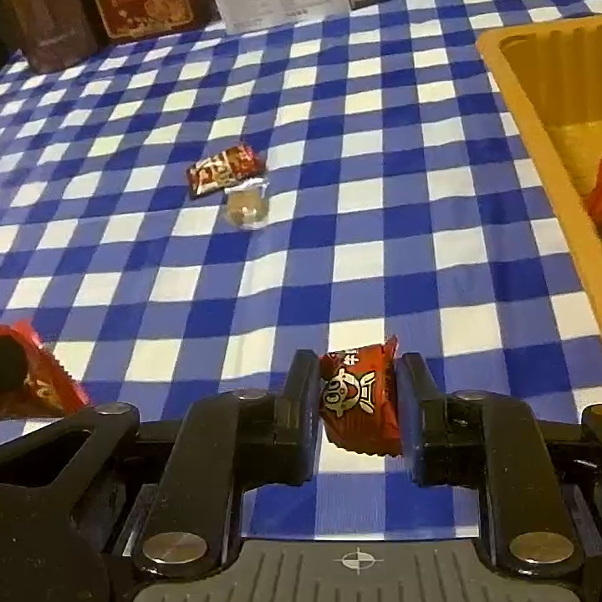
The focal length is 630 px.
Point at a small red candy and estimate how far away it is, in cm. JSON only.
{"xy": [359, 396], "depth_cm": 12.7}
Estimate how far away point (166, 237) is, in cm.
39.1
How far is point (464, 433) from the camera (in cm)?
9.2
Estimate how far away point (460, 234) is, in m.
0.34
